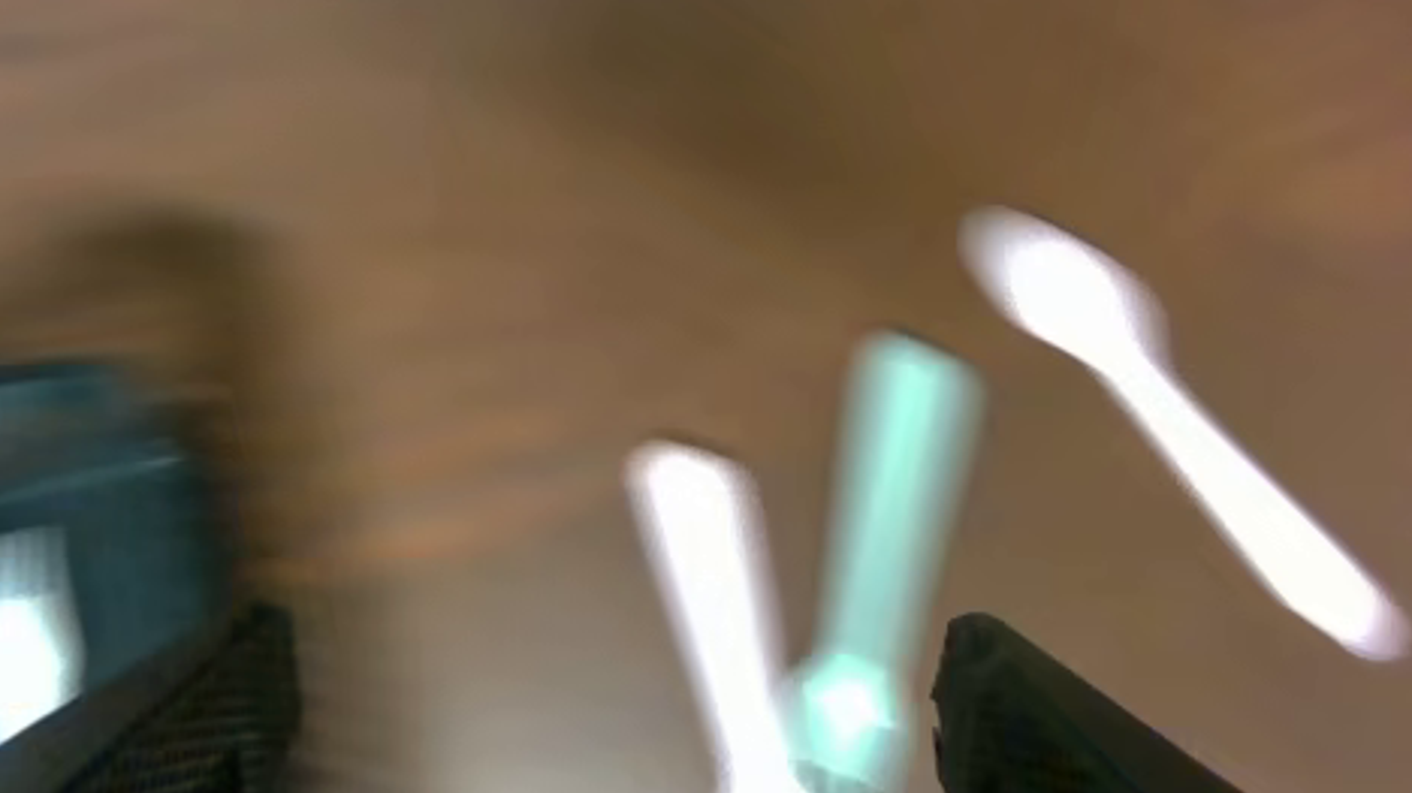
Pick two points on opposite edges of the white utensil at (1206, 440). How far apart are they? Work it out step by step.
True size: about 18.5 cm
Edges: (985, 208), (1404, 647)
Size in the image = sqrt((1404 - 985)^2 + (647 - 208)^2) = 607 px
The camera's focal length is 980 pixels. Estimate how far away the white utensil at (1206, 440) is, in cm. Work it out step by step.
Distance from the camera = focal length * true size / size in the image = 980 * 18.5 / 607 = 29.9 cm
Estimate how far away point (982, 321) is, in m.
0.326
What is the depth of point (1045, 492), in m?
0.315
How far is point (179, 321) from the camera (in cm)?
34.9
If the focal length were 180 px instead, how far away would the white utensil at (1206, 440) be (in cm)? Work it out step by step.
Distance from the camera = focal length * true size / size in the image = 180 * 18.5 / 607 = 5.5 cm
